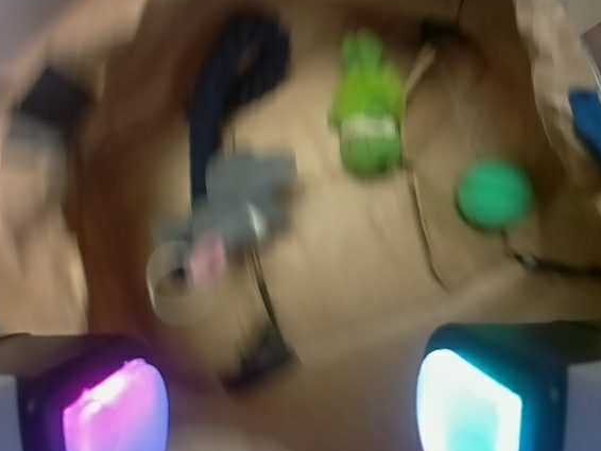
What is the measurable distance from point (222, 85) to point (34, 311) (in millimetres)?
154

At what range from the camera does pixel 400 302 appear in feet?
0.72

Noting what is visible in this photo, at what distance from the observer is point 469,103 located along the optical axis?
0.743 feet

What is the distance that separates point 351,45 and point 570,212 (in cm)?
14.8

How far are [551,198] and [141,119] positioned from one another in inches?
9.74

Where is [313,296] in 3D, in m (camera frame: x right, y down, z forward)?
(0.008, 0.044, 0.217)

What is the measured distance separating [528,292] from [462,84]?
0.13m

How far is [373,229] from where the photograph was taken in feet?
0.73

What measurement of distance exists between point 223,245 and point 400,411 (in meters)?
0.15

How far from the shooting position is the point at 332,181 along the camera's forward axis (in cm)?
22.4

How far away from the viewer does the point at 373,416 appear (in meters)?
0.21

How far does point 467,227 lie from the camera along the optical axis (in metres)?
0.22

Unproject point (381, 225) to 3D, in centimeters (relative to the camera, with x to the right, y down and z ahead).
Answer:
(5.1, 0.0, 22.3)

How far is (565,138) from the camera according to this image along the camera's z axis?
0.14 meters

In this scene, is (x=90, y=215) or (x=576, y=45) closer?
(x=576, y=45)

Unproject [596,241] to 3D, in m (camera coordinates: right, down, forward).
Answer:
(0.136, 0.007, 0.156)

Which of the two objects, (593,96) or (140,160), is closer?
(593,96)

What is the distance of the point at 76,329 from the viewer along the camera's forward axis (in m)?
0.12

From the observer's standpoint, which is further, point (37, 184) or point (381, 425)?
point (381, 425)

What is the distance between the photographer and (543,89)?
0.13 metres

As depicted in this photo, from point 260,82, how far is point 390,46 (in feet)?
0.28
